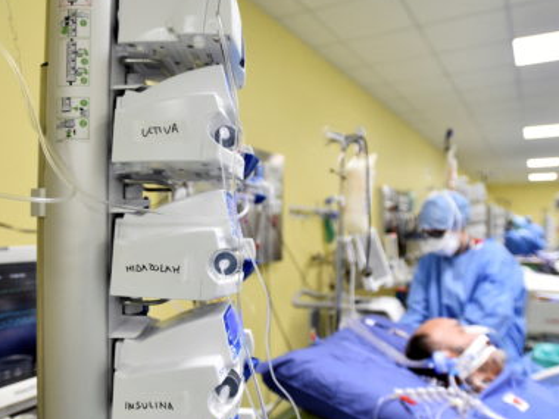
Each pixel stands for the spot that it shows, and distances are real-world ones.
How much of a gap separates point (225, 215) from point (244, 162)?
12 cm

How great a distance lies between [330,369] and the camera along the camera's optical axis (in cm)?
137

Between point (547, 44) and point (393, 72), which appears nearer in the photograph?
point (547, 44)

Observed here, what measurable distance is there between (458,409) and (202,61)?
1.30m

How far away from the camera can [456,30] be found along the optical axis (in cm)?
265

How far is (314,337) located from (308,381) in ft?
3.50

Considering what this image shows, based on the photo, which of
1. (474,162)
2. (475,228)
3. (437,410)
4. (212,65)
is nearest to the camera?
(212,65)

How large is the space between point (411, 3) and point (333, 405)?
2255 mm

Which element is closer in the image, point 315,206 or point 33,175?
point 33,175

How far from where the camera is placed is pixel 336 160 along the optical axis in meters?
3.32

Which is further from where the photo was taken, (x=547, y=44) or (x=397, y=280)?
(x=397, y=280)

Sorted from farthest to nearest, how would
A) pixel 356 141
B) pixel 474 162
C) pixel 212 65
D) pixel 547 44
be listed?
pixel 474 162
pixel 547 44
pixel 356 141
pixel 212 65

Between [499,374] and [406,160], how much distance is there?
3.99 meters

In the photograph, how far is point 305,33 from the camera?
109 inches

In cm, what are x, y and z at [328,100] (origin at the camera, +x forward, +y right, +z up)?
(325, 41, 91)

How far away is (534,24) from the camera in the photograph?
2.53m

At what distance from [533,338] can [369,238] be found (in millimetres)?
1501

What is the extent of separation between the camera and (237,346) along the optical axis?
68 centimetres

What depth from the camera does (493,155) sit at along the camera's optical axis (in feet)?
22.7

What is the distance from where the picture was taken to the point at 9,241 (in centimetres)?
132

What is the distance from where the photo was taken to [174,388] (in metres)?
0.60

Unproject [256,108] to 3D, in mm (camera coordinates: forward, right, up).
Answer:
(2349, -135, 612)

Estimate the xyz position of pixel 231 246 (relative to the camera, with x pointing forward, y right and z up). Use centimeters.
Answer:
(62, -7, -6)
